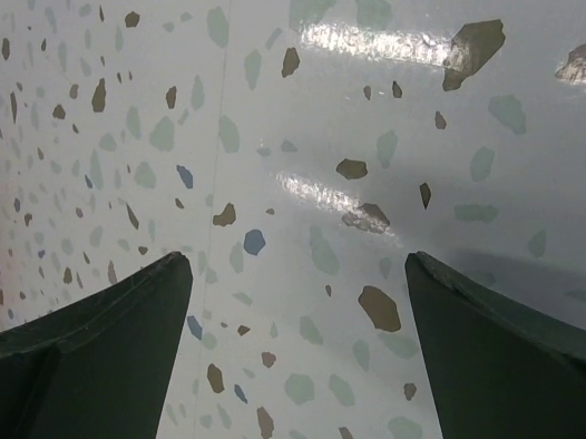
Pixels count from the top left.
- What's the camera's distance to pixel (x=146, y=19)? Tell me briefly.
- That's 23.2 cm.
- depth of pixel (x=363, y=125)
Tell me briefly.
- Depth: 16.7 cm.
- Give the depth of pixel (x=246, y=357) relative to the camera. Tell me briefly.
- About 24.1 cm from the camera.
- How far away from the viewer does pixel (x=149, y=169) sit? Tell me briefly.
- Approximately 25.9 cm.
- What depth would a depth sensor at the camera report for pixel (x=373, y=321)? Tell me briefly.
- It's 18.4 cm away.
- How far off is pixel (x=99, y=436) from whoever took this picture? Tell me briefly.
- Around 8.4 cm.
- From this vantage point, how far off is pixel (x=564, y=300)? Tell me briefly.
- Estimated at 13.7 cm.
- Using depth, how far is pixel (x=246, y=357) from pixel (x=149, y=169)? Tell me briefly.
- Estimated: 12.1 cm.
